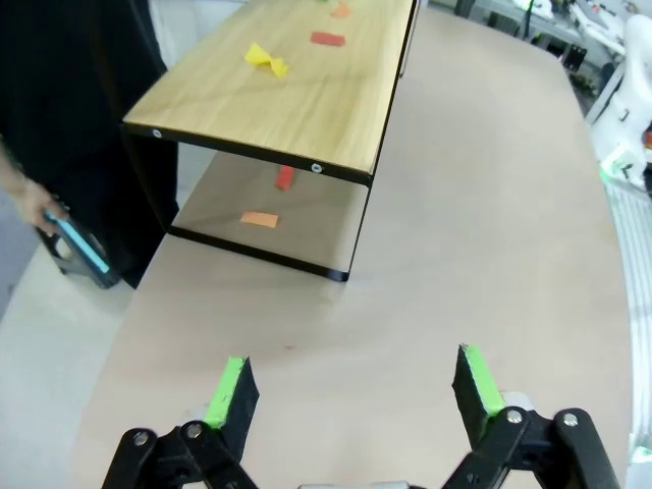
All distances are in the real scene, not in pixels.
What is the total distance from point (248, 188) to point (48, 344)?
1262mm

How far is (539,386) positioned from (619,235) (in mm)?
558

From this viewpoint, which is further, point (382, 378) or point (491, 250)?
point (491, 250)

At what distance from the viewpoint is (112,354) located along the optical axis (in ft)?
1.017

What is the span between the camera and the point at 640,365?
1.580ft

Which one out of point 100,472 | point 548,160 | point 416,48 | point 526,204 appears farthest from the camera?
point 416,48

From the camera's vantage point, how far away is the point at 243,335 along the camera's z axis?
0.335 metres

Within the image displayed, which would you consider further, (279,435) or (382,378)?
(382,378)

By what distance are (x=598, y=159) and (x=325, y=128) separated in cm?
83.6

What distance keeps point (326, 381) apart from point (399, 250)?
0.534ft

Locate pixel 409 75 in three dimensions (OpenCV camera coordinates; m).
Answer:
(0.138, -0.302, 0.580)

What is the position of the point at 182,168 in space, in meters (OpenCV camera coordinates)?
(-0.612, -0.344, 1.441)

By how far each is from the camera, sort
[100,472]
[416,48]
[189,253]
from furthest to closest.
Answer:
[416,48] > [189,253] > [100,472]

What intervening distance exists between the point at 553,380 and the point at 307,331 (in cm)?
27.2

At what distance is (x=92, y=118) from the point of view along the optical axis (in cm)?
44.0

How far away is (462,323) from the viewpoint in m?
0.360

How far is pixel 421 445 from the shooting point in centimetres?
29.4

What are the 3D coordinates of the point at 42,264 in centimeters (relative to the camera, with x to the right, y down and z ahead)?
(-123.1, 5.9, 124.8)

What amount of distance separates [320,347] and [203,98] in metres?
0.240

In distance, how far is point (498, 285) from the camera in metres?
0.385

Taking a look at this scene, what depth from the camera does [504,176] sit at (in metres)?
0.476

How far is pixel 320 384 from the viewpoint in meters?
0.318

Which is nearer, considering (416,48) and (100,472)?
(100,472)
